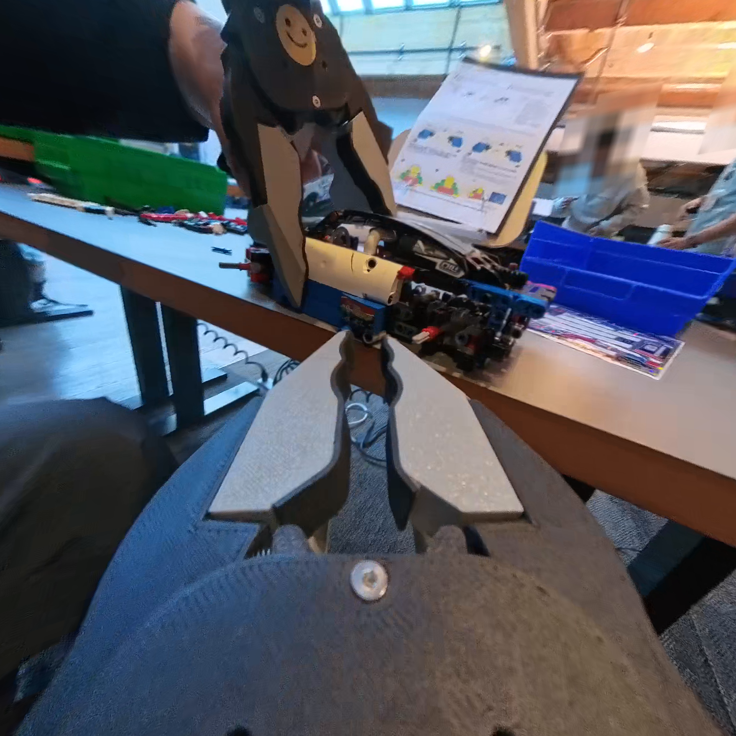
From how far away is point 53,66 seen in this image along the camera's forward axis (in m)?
0.198

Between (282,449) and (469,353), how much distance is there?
12.9 cm

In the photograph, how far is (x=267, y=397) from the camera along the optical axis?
0.095m

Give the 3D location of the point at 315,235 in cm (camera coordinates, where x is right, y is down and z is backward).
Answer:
(-3.6, -9.1, -21.2)

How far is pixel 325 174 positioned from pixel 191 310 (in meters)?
0.750

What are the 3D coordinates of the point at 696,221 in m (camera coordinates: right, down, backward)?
(1.913, -0.854, -1.799)

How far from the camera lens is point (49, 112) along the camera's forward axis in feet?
0.714

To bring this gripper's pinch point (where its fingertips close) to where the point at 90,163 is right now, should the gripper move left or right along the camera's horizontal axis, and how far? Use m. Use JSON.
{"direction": "left", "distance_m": 0.482}

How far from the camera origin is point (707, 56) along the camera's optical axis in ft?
13.709

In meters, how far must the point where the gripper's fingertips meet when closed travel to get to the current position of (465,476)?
0.093

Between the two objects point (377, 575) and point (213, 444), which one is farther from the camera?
point (213, 444)

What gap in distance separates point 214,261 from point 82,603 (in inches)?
12.25

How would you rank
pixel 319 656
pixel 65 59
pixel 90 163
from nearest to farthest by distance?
pixel 319 656 → pixel 65 59 → pixel 90 163

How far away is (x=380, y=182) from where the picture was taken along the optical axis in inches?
9.28

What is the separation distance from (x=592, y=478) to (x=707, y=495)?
4.1cm

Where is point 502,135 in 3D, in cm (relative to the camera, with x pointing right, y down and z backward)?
(29.3, -50.8, -67.3)

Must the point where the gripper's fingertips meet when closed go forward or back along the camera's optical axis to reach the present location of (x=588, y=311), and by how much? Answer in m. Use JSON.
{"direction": "forward", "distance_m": 0.261}

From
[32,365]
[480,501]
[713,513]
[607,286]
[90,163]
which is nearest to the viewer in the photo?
[480,501]

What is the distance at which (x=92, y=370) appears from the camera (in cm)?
124.2

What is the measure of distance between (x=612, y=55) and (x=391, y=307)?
7.252 metres

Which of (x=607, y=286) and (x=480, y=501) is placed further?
(x=607, y=286)

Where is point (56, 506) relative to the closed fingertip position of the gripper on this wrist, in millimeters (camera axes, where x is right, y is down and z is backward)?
(-232, 117, -77)

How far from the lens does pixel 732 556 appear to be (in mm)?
436

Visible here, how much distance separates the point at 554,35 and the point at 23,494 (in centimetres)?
740.4

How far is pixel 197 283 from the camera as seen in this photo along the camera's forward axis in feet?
0.804

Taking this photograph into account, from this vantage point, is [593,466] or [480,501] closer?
[480,501]

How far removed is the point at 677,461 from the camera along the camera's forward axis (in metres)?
0.137
